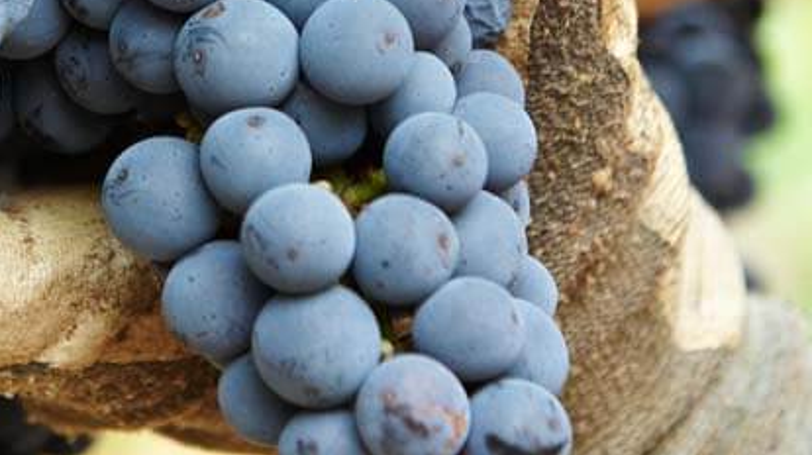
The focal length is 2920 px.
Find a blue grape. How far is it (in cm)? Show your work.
Pixel: (316, 348)
Endpoints: (255, 359), (379, 332)
Span in the image = √((379 − 255)² + (359 − 332)²) = 127 px
Actual span ≈ 1.4 cm
Depth = focal length × actual span ÷ span in the image = 2920 × 1.4 ÷ 127 = 32.2 cm
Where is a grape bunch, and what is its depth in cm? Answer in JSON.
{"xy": [710, 89], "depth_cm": 60.8}
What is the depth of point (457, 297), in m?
0.331
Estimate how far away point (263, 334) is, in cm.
33.3
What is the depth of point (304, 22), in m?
0.343
